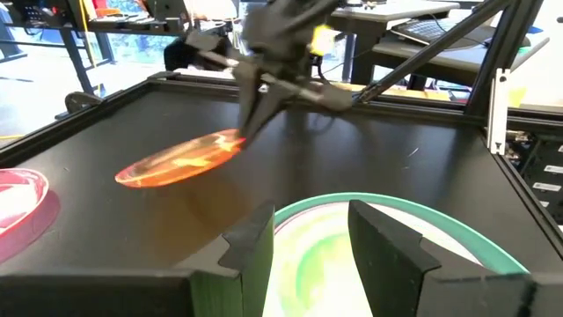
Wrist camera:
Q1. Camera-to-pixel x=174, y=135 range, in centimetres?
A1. The camera is 51.2 cm from pixel x=174, y=135.

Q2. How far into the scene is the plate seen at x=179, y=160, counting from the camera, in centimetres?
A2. Close to 26.0 cm.

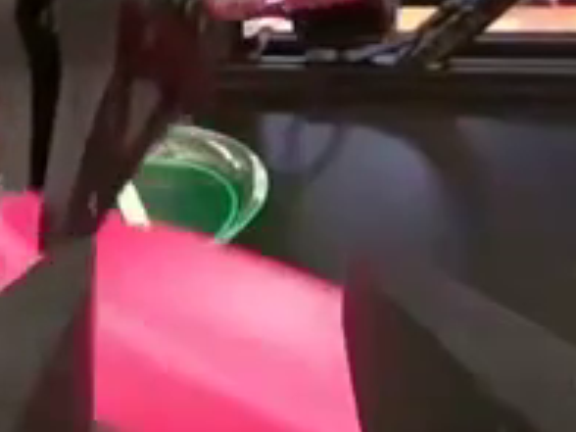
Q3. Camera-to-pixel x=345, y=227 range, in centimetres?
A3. The camera is 51.8 cm from pixel x=345, y=227.

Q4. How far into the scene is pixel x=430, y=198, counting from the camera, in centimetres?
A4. Close to 54.3 cm.

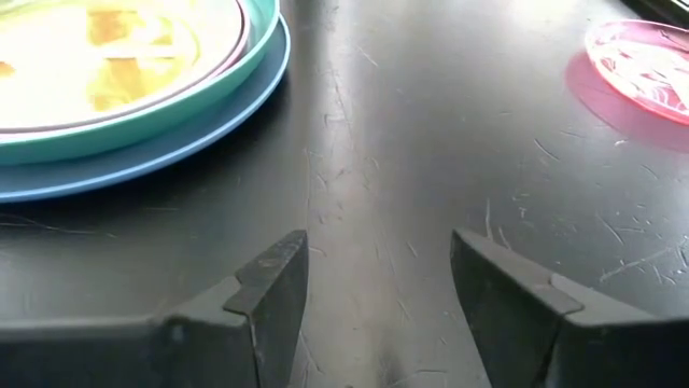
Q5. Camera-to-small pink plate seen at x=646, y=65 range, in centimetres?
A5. The camera is 29.9 cm from the small pink plate seen at x=646, y=65.

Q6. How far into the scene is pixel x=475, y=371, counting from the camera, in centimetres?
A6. Close to 14.4 cm.

